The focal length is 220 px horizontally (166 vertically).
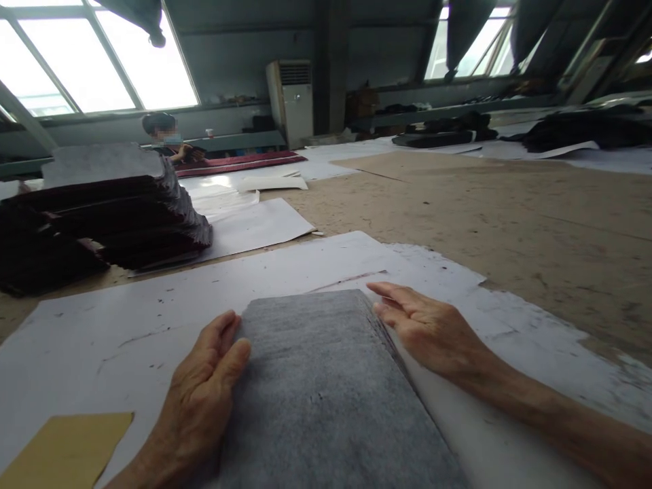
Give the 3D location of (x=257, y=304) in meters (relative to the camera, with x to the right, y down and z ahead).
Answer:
(-0.096, 0.110, 0.290)

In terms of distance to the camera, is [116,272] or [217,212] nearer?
[116,272]

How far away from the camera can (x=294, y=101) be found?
3.43 m

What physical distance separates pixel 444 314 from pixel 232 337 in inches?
8.21

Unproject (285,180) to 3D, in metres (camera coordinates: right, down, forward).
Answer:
(-0.152, -0.311, 0.784)

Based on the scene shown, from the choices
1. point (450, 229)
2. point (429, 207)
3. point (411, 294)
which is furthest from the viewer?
point (429, 207)

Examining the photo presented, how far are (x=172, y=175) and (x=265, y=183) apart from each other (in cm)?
46.8

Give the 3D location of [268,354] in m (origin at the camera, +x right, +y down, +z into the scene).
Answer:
(-0.059, 0.149, 0.215)

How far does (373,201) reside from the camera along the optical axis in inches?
24.26

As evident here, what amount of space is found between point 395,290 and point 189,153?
162.1 centimetres

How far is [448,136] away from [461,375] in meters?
1.46

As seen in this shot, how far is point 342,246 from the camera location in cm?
42.1

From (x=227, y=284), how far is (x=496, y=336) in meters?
0.34

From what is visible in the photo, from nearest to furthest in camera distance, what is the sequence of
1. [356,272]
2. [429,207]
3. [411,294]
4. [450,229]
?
[411,294] → [356,272] → [450,229] → [429,207]

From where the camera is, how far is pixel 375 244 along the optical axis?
16.65 inches

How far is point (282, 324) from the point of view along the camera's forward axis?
253mm

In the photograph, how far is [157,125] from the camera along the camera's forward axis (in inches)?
43.73

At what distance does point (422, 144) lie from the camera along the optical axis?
3.984 feet

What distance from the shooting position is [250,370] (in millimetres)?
199

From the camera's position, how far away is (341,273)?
349 millimetres

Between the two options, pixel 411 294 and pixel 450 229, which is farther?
pixel 450 229

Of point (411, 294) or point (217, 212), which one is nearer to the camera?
point (411, 294)

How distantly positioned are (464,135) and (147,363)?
1613 mm
